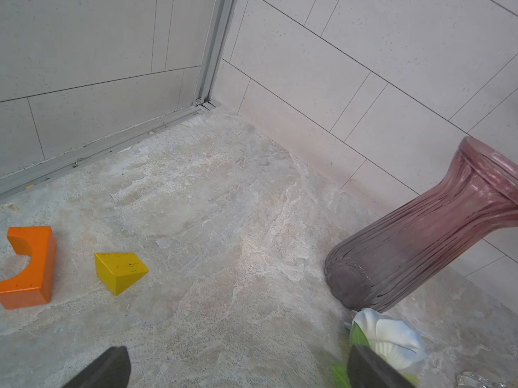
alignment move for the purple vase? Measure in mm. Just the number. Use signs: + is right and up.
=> 210, 12
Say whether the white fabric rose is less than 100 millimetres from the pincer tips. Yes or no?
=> No
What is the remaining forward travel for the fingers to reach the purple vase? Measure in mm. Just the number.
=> 124
